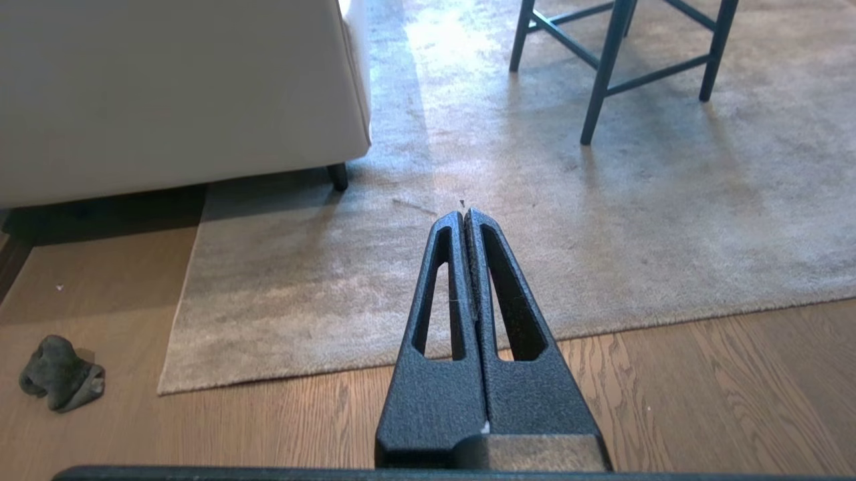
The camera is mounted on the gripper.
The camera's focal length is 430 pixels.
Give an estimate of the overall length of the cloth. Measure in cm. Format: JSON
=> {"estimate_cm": 13.4}
